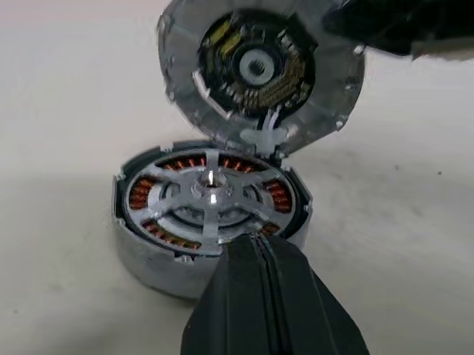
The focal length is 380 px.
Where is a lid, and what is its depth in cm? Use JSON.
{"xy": [256, 75], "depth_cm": 14.7}
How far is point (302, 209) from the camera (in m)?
0.155
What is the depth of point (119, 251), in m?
0.152
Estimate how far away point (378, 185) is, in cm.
20.7
